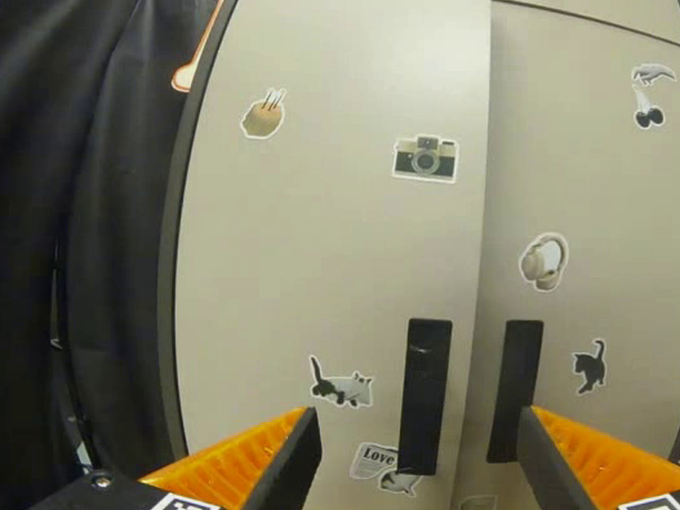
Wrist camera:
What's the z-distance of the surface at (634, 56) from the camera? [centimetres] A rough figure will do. 26
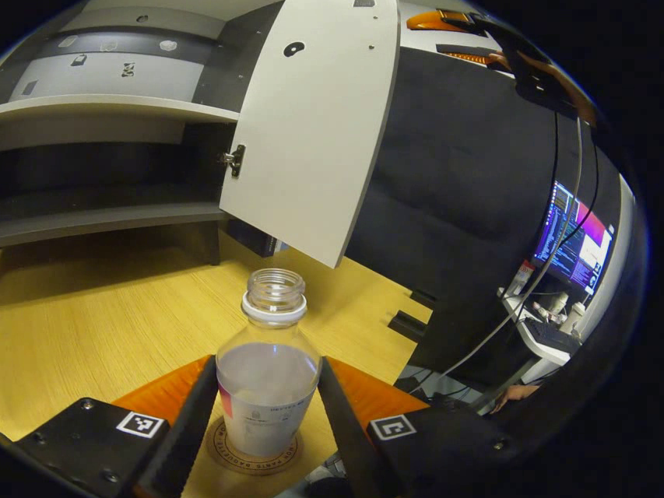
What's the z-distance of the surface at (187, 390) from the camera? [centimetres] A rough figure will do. 9
